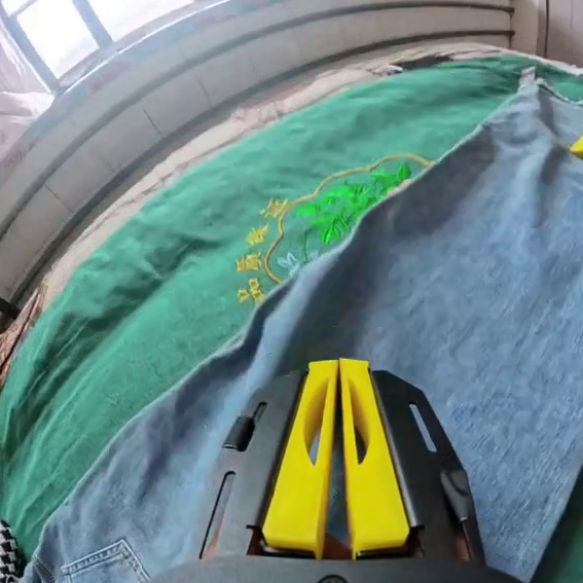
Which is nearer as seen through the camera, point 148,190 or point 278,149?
point 278,149

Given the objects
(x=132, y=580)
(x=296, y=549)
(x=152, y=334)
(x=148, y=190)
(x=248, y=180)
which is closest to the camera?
(x=296, y=549)

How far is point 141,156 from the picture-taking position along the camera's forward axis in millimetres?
1143

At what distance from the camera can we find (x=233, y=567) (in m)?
0.039

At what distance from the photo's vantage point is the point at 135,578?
139mm

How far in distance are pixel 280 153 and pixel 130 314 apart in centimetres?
29.6

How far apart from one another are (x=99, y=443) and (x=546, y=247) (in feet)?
1.517

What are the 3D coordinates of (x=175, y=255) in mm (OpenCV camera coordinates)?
(-151, -51, 372)

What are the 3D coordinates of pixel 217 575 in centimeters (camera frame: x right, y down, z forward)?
(-1.8, 5.3, 3.8)

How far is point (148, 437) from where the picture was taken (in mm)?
201

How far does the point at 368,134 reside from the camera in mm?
389

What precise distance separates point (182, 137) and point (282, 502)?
1443mm

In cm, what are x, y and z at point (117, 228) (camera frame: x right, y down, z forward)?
(-30.6, -12.4, 47.7)

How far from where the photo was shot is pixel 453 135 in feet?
1.093

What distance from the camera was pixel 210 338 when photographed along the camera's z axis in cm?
26.5

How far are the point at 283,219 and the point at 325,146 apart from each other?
0.150m

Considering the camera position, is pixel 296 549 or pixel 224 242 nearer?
pixel 296 549

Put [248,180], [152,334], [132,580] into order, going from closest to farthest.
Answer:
[132,580] < [152,334] < [248,180]

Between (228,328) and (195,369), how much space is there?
58 mm

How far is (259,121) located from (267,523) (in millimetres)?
667

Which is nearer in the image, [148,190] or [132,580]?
[132,580]

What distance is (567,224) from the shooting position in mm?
186

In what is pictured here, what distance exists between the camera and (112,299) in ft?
1.233
